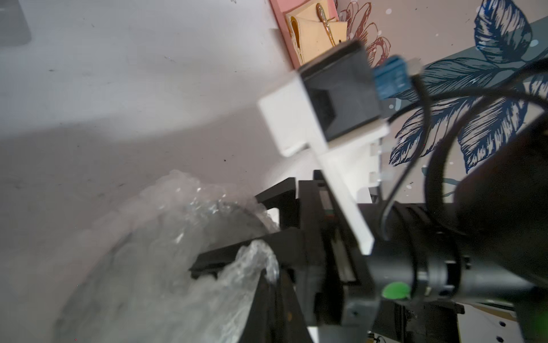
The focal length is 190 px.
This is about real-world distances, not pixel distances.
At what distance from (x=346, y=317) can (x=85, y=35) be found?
0.681ft

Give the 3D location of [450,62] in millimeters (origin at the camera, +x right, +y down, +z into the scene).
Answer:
(367, -204, 396)

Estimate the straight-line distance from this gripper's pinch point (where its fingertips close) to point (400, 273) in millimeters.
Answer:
67

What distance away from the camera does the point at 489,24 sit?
348 millimetres

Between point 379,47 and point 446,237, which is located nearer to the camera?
point 446,237

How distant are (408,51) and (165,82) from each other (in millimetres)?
508

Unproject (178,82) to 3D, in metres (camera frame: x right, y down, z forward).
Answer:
(-0.080, -0.068, 0.163)

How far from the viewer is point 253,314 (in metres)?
0.07

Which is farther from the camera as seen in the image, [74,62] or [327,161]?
[74,62]

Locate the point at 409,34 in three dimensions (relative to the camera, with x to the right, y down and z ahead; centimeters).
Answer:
(29.7, -27.2, 41.6)

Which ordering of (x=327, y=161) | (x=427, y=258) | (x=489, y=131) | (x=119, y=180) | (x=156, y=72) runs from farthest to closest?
(x=489, y=131), (x=156, y=72), (x=119, y=180), (x=427, y=258), (x=327, y=161)

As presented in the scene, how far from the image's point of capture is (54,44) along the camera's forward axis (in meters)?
0.11

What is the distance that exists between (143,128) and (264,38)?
20.3 centimetres

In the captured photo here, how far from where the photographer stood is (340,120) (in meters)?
0.07

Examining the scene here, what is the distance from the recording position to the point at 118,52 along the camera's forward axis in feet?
0.44

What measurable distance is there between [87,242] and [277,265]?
0.368ft

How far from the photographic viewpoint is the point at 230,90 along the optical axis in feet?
0.67

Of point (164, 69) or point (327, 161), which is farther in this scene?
point (164, 69)

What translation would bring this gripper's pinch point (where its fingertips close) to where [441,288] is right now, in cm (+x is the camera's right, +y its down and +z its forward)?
(8.6, 0.7, 0.3)

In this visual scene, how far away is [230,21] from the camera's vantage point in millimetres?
218

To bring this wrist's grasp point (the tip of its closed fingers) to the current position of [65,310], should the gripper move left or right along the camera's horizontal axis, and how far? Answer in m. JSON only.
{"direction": "left", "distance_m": 0.110}

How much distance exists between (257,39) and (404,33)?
374 mm

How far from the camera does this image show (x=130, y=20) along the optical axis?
0.14 meters

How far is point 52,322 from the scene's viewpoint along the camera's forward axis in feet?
0.32

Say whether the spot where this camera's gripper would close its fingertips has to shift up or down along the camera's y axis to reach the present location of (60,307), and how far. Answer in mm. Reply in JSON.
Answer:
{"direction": "down", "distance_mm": 19}

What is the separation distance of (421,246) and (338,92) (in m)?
0.09

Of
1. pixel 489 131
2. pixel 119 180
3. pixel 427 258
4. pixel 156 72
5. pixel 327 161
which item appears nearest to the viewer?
pixel 327 161
